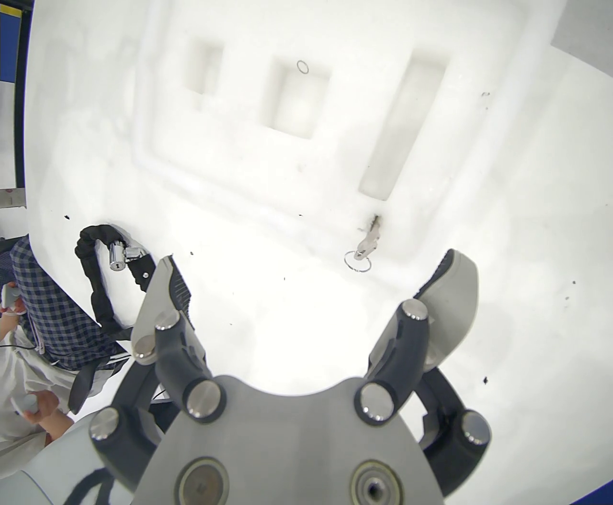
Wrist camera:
**Question:** Tell me the distance between the camera and the small silver key at column 368, row 240. A rough figure will do. Don't use digits.
**Answer:** seventeen centimetres

**Question:** the depth at pixel column 128, row 226? A rough figure will do. Don't use digits.
**Answer:** thirty-four centimetres

**Question:** pixel column 383, row 425 further than 3 centimetres from cam
**Answer:** yes

